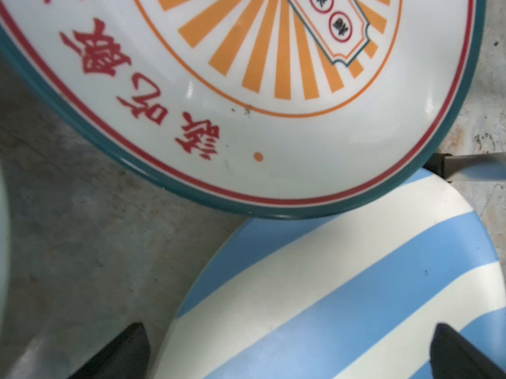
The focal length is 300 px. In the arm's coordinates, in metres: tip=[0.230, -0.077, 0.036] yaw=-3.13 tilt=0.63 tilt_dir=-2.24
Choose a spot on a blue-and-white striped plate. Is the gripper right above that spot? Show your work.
Blue-and-white striped plate: at (299, 338)
Where the gripper would land: (260, 306)
Error right in the picture ≈ 0.018 m
Error up in the picture ≈ -0.016 m
Picture right, in the arm's axes = (cos(yaw), sin(yaw)) = (cos(-3.13), sin(-3.13)) = (-1.000, -0.012)
Picture up, in the arm's axes = (-sin(yaw), cos(yaw)) = (0.012, -1.000)
Move = error right · picture right + error up · picture up = 0.018 · (-1.000, -0.012) + (-0.016) · (0.012, -1.000) = (-0.018, 0.016) m
Target = tip + move = (0.230, -0.077) + (-0.018, 0.016) = (0.212, -0.061) m
Distance to move = √((-0.018)² + 0.016²) = 0.024 m
Lined up (within 0.02 m)? 0.024 ≥ 0.02, so no
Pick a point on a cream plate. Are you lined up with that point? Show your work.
Cream plate: at (249, 41)
Where the gripper would land: (260, 306)
Error right in the picture ≈ -0.005 m
Error up in the picture ≈ 0.096 m
Picture right, in the arm's axes = (cos(yaw), sin(yaw)) = (cos(-3.13), sin(-3.13)) = (-1.000, -0.012)
Picture up, in the arm's axes = (-sin(yaw), cos(yaw)) = (0.012, -1.000)
Move = error right · picture right + error up · picture up = -0.005 · (-1.000, -0.012) + 0.096 · (0.012, -1.000) = (0.006, -0.096) m
Target = tip + move = (0.230, -0.077) + (0.006, -0.096) = (0.236, -0.173) m
Distance to move = √(0.006² + (-0.096)²) = 0.096 m
Lined up (within 0.02 m)? 0.096 ≥ 0.02, so no
